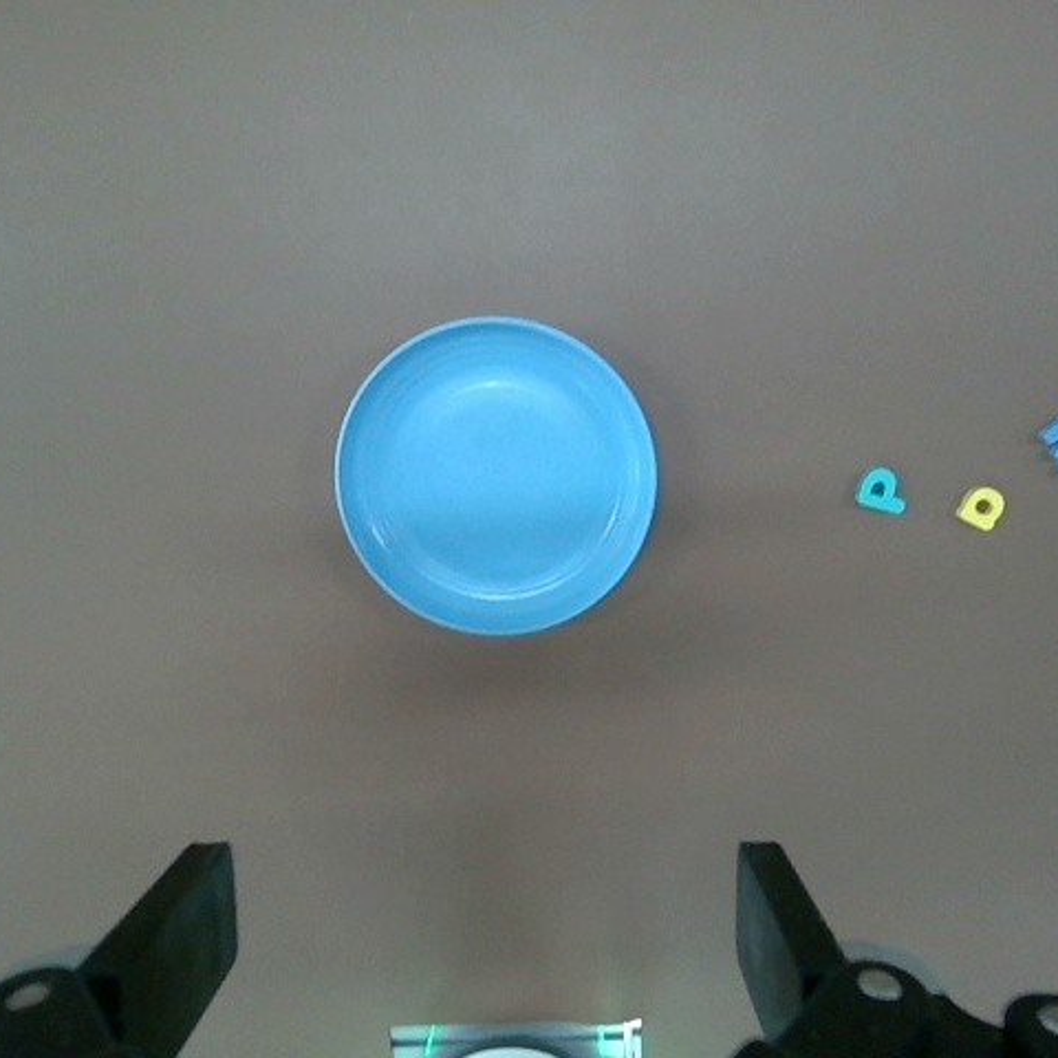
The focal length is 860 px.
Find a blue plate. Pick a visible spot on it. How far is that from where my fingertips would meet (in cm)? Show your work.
Where the fingertips would meet: at (488, 861), depth ≈ 16.4 cm
Blue plate: at (494, 457), depth ≈ 54.1 cm
Forward = object depth − fingertip depth = 54.1 − 16.4 = 37.7 cm
Right of the fingertips ≈ -2.0 cm
Down from the fingertips ≈ -11.4 cm
Distance = √(forward² + right² + down²) = √(37.7² + (-2.0)² + (-11.4)²) = 39.4 cm
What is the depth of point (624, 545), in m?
0.537
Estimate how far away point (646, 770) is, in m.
0.596
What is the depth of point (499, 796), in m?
0.603
